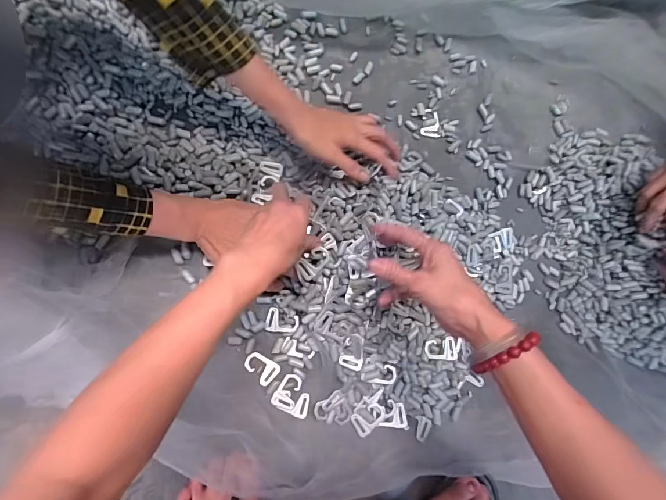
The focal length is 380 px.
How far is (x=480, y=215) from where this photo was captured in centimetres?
54.8

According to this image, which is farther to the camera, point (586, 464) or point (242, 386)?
point (242, 386)

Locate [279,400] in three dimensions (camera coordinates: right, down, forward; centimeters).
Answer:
(-6.7, 18.8, 47.1)

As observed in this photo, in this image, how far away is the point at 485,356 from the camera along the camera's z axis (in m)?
0.315

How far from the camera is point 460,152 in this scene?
55.2cm

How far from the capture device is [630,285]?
0.521 m

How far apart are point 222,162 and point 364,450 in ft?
1.324

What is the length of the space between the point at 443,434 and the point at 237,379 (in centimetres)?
27.4

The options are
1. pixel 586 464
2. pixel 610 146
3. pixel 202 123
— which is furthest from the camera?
pixel 610 146

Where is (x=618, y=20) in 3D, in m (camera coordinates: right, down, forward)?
(0.410, -0.331, 0.550)

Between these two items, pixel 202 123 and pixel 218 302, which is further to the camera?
pixel 202 123

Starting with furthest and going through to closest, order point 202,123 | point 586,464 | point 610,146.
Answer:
point 610,146 → point 202,123 → point 586,464

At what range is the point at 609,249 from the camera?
53.3 centimetres

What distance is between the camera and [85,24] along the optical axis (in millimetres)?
461

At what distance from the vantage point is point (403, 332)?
0.496 metres

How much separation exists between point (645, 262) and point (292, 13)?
59.6cm

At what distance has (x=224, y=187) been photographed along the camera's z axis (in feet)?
1.543

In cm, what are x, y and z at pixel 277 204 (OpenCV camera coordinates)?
(-6.0, -4.8, 40.4)

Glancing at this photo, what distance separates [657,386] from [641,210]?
24.7 centimetres

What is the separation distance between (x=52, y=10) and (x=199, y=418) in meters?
0.521

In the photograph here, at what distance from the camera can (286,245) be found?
371mm

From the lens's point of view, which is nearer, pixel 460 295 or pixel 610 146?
pixel 460 295

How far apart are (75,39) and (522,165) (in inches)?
24.19
